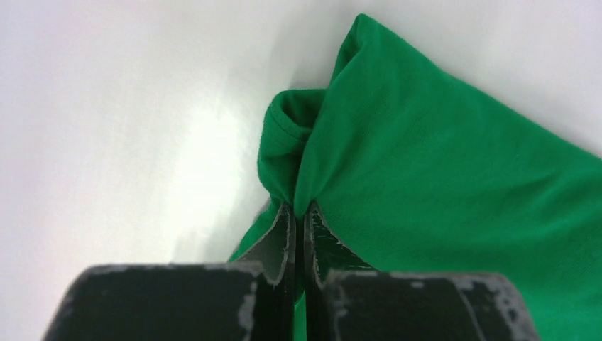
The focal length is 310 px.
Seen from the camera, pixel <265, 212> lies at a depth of 167 mm.
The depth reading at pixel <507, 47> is 143 mm.
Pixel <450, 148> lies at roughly 148 mm from the camera.
